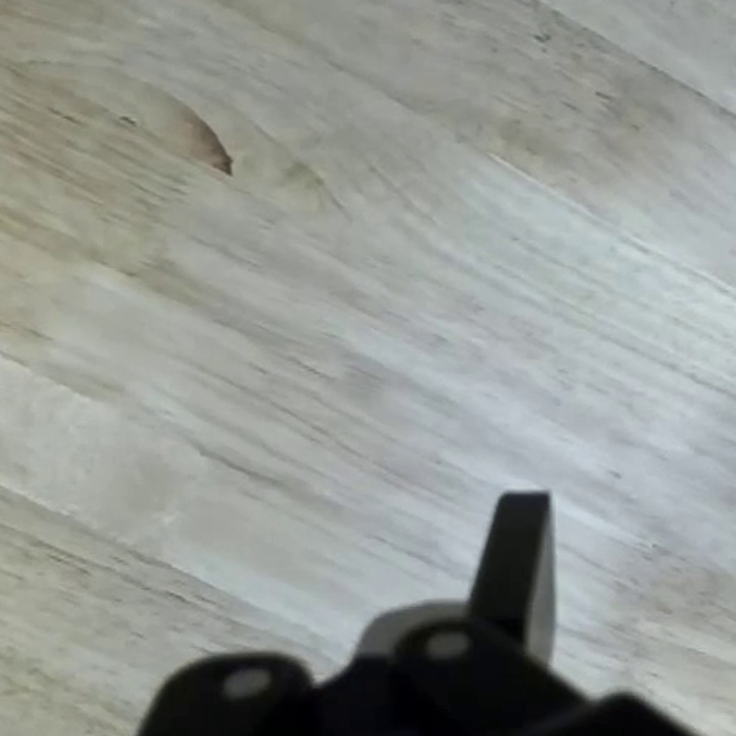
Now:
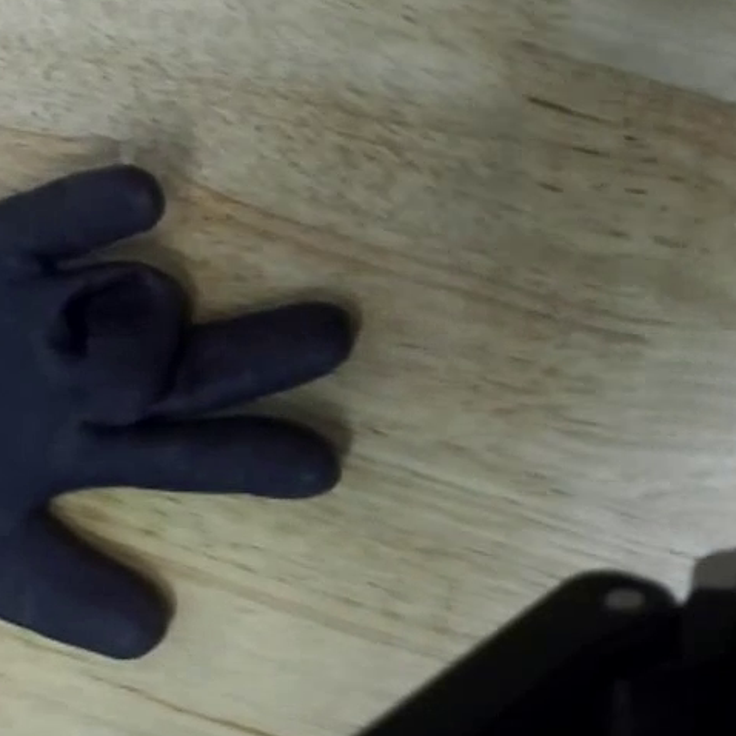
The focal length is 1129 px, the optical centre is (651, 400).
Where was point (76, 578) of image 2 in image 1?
out of view
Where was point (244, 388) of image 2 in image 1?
out of view
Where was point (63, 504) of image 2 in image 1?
out of view
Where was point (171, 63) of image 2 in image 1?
out of view
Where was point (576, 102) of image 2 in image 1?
out of view
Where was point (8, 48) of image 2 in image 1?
out of view
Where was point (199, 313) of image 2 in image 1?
out of view
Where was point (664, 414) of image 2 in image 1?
[50, 0]
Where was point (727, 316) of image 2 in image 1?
out of view
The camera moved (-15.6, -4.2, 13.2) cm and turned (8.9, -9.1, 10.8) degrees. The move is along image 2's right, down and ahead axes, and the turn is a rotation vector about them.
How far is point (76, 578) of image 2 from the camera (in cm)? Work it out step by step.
In image 1: out of view, so can't triangulate
Depth by eye ≈ 30.2 cm
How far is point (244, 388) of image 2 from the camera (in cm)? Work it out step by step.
In image 1: out of view, so can't triangulate
Depth by eye ≈ 28.4 cm
